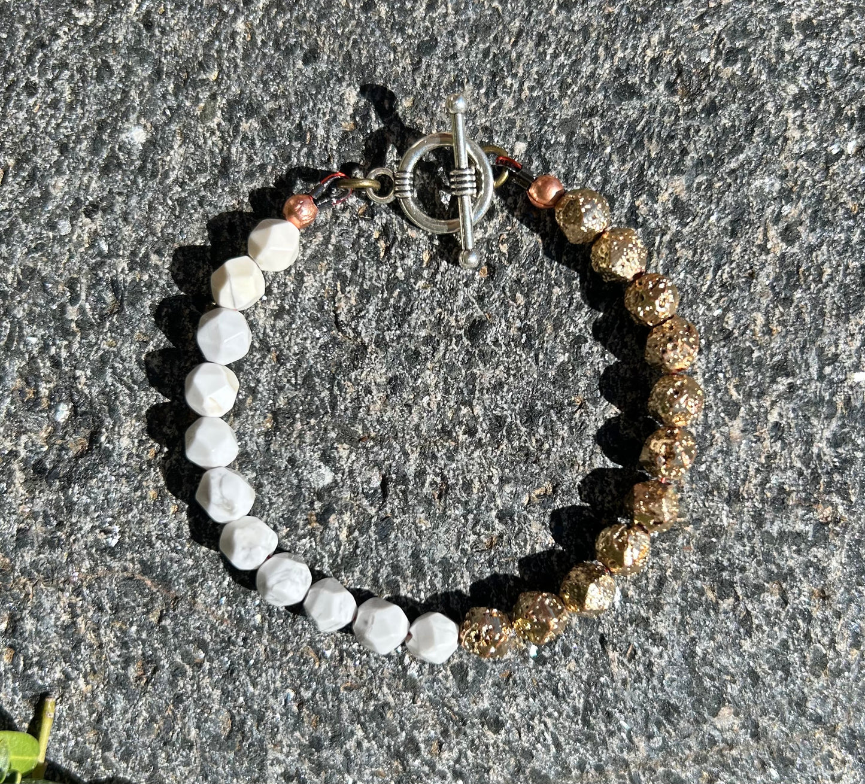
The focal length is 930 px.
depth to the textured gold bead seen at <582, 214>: 5.3 in
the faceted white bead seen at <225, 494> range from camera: 5.4 in
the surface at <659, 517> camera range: 5.3 in
